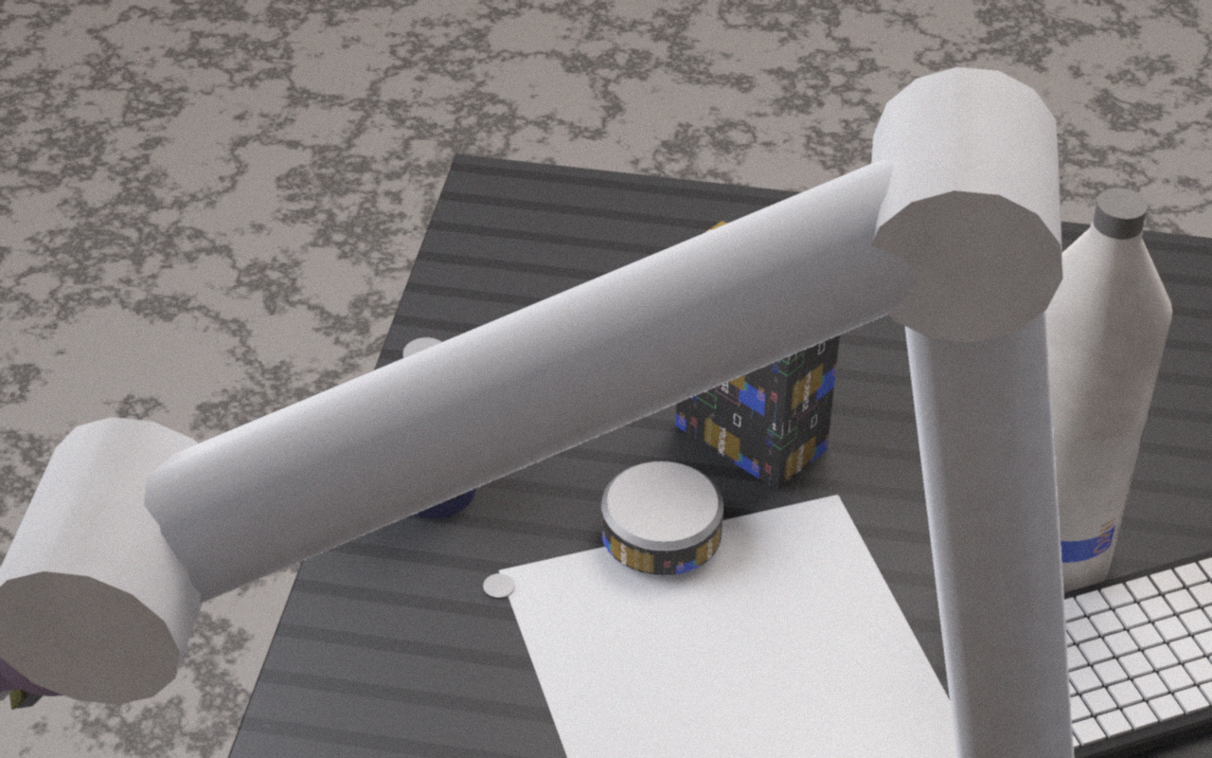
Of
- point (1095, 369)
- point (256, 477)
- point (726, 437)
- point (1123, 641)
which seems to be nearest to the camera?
point (256, 477)

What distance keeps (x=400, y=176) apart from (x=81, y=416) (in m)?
0.668

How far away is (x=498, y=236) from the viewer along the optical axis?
5.728ft

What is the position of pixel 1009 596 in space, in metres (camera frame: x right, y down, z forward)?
(0.150, 0.081, 0.792)

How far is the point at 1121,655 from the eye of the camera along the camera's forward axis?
140.4 centimetres

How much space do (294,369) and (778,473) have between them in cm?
154.7

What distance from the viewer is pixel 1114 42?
3.577 metres

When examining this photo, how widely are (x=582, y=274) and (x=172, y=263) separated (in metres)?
1.550

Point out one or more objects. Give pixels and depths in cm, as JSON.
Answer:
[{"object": "coin", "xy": [499, 586], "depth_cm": 146.1}, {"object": "can", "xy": [662, 518], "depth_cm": 146.4}]

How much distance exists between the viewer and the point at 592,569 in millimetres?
1476

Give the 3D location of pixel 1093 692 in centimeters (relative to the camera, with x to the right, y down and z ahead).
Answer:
(31.6, 20.3, 137.8)

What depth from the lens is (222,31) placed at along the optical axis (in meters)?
3.581

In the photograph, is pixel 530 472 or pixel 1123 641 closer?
pixel 1123 641

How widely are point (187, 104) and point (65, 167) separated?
23.5cm

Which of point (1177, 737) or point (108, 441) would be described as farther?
point (1177, 737)

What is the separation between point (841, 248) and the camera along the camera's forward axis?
2.214 ft

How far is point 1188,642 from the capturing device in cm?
140.9

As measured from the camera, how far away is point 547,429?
0.674 meters
